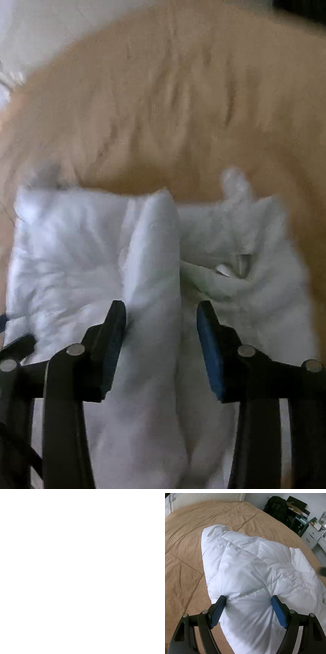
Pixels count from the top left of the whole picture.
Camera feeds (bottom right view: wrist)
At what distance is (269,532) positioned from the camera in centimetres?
44.8

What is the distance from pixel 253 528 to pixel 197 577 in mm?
431

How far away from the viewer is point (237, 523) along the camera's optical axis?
450 millimetres

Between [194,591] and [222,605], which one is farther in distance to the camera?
[194,591]

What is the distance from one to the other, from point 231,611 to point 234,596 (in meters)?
0.03

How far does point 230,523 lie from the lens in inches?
17.19

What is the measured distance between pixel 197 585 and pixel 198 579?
21 millimetres

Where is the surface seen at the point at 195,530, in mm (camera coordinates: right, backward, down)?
(-338, -361, -287)

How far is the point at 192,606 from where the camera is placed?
0.571 feet

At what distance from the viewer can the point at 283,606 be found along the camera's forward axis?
8.4 centimetres

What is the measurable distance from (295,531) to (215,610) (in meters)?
1.63

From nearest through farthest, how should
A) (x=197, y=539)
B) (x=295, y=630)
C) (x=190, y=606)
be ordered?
(x=295, y=630) → (x=190, y=606) → (x=197, y=539)

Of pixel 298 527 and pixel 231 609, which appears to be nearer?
pixel 231 609

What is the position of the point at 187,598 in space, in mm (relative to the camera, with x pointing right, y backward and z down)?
(-187, -181, 76)

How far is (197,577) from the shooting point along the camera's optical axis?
8.74 inches

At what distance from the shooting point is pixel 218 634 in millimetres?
142

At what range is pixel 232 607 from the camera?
11.1 centimetres
